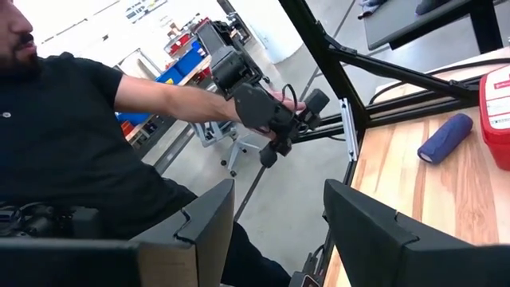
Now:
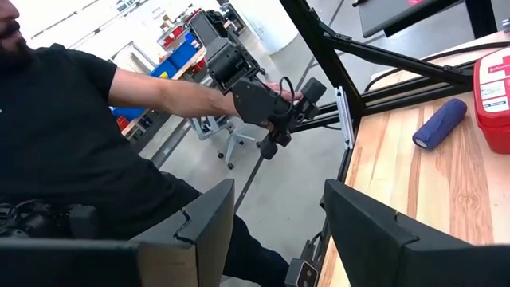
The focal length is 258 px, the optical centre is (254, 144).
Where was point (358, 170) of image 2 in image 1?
[362, 182]
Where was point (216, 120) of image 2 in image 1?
[220, 128]
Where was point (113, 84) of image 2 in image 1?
[119, 91]
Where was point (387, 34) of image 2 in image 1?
[392, 47]
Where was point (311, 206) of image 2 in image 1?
[314, 216]
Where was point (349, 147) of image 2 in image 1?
[353, 158]
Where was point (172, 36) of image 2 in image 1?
[179, 43]
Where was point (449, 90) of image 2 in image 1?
[455, 105]
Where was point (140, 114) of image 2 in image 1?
[145, 119]
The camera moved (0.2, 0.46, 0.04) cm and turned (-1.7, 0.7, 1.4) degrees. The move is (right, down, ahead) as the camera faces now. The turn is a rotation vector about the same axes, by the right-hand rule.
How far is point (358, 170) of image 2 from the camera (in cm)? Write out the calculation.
Match in image 1: (362, 182)
Lens distortion: small
Without the rotation = (362, 182) rotated by (1.7, -0.7, -1.4) degrees = (359, 171)
Shift in x = 359 - 358 = 1 px, too small to triangulate
Estimated depth ≈ 55.7 cm
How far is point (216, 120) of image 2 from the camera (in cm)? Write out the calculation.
Match in image 1: (220, 128)
Lens distortion: small
Without the rotation = (220, 128) rotated by (1.7, -0.7, -1.4) degrees = (216, 121)
Shift in y = 121 - 120 = 1 px, too small to triangulate
Estimated depth ≈ 274.9 cm
